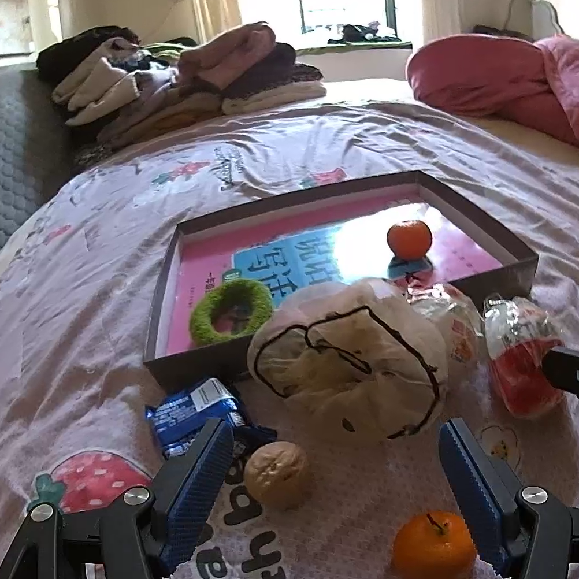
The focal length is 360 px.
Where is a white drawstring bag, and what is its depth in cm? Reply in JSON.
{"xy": [350, 362], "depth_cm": 18.9}
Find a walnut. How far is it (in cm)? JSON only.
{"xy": [278, 474], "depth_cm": 15.5}
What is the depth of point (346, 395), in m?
0.174
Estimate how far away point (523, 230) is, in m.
0.336
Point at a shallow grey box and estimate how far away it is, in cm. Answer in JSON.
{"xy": [515, 265], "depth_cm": 24.2}
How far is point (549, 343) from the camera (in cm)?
17.1
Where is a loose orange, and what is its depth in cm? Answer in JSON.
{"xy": [434, 549], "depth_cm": 12.6}
